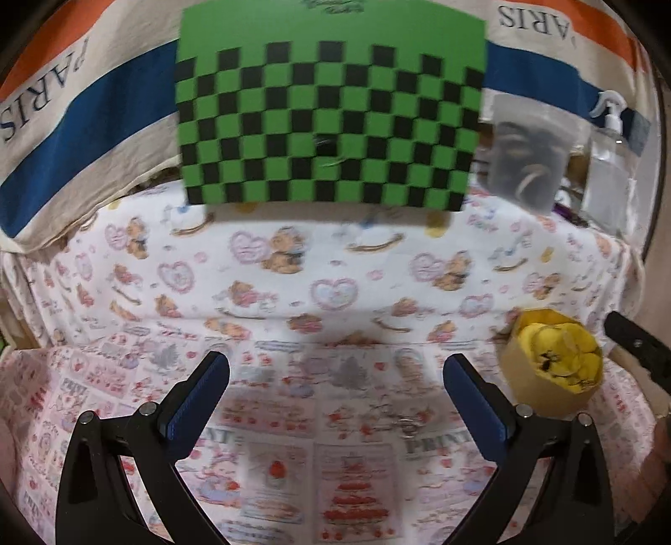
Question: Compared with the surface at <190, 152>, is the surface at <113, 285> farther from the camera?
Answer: Yes

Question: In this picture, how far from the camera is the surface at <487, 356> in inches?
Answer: Roughly 8.5 inches

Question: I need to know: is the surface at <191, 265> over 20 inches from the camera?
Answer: No

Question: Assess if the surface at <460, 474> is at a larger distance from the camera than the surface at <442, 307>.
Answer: No

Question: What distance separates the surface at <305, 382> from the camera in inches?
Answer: Roughly 7.6 inches

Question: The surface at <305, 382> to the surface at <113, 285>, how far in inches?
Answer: Roughly 8.3 inches

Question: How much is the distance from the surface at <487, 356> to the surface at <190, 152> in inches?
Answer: Roughly 11.6 inches

